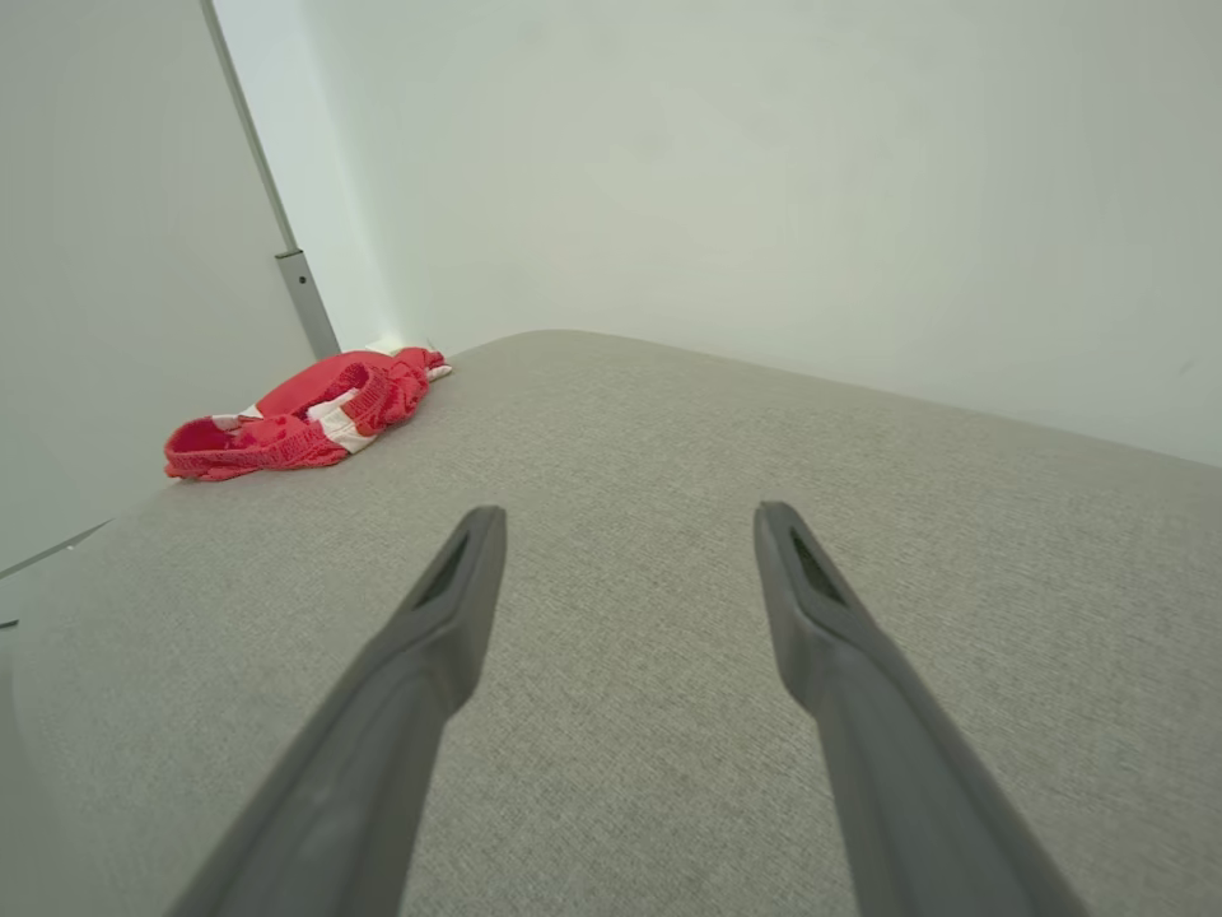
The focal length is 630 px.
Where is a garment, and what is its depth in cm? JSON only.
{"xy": [325, 412], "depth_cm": 45.1}
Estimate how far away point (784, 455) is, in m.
0.348
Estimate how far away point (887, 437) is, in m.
0.361
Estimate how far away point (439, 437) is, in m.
0.424
